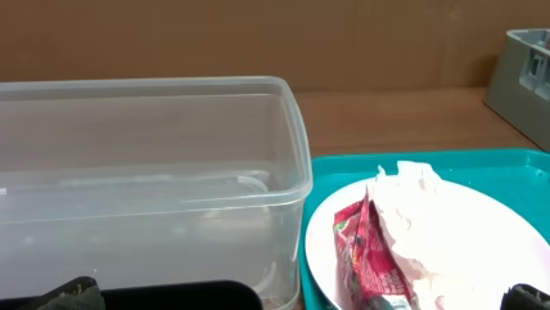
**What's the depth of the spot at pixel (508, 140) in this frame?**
Roughly 49.2 cm.

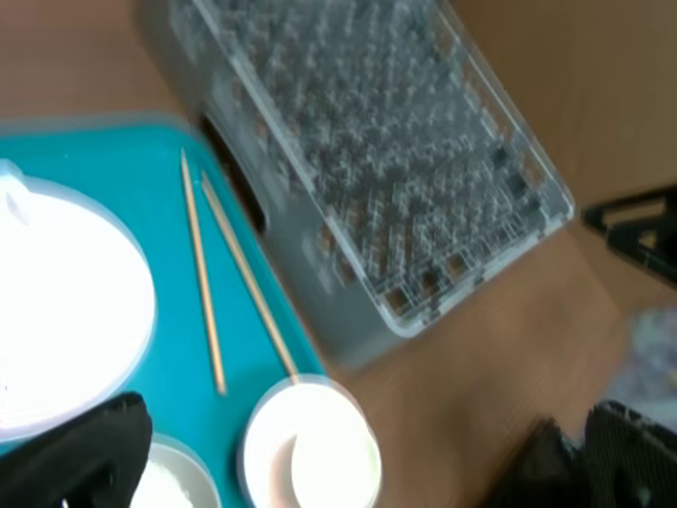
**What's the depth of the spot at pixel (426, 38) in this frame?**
Roughly 77.5 cm.

